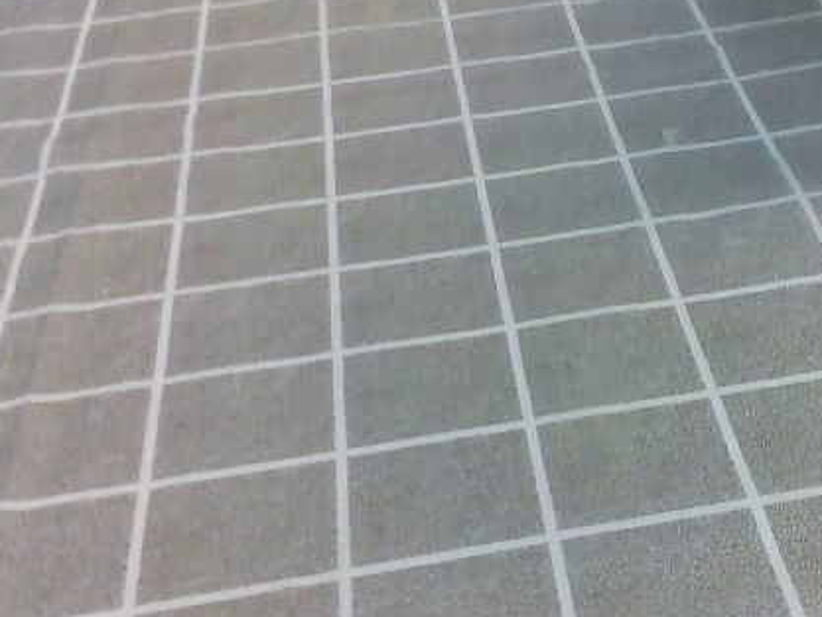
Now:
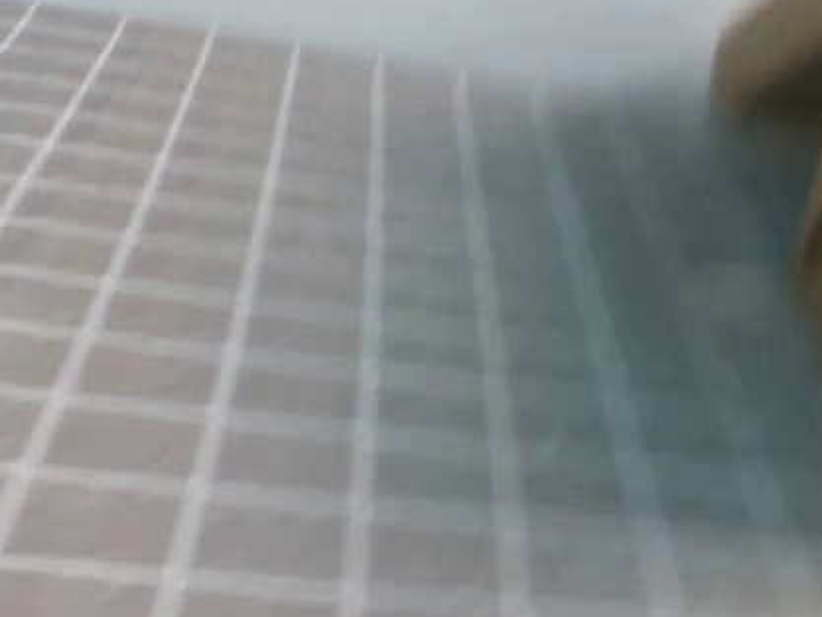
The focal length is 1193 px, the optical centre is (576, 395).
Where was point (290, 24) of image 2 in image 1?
out of view
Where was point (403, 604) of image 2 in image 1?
[558, 327]
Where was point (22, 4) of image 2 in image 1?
out of view
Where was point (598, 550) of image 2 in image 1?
[745, 227]
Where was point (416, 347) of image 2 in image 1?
[514, 71]
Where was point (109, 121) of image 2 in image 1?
out of view
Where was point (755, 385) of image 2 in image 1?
out of view
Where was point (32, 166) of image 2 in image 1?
out of view
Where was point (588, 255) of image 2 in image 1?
out of view
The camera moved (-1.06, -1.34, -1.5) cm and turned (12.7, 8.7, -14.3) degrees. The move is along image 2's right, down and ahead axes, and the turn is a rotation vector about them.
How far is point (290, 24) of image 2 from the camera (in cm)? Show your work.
Match in image 1: out of view, so can't triangulate
Depth by eye ≈ 72.4 cm
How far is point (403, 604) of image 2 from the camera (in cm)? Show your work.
Match in image 1: (558, 327)
Lens distortion: small
With the camera's turn undone = (558, 327) rotated by (-12.7, -8.7, 14.3) degrees = (359, 566)
Shift in x = 359 - 403 = -44 px
Pixels from centre = 359 - 576 = -217 px
Depth = (focal length · move right - pixels from centre · move ahead) / shift = (1193 · (-1.06) - (-217) · (-1.5)) / (-44) = (-1264.58 - 325.5) / (-44) = -1590.08 / (-44) = 36.1 cm
